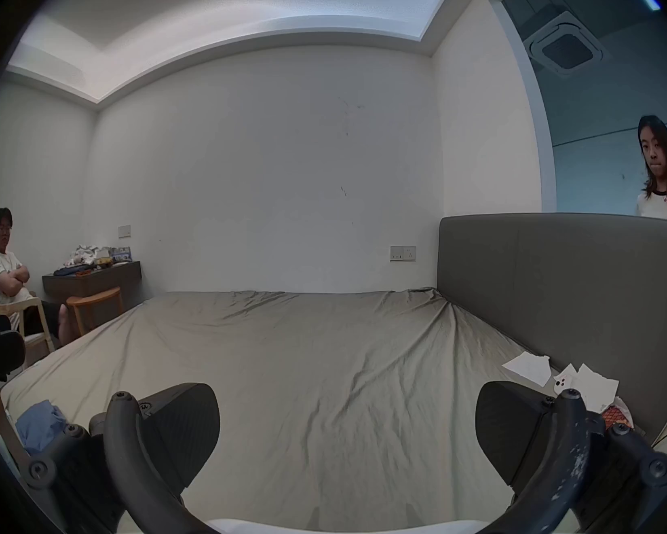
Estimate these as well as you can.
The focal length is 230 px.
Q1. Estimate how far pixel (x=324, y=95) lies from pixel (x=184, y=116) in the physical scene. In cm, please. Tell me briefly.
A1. Looks like 107 cm.

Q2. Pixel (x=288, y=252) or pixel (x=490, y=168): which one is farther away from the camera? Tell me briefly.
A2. Pixel (x=288, y=252) is further.

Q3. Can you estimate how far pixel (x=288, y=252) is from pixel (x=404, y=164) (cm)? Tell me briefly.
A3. 95 cm or so.

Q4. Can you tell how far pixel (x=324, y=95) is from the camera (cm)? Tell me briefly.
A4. Roughly 128 cm.

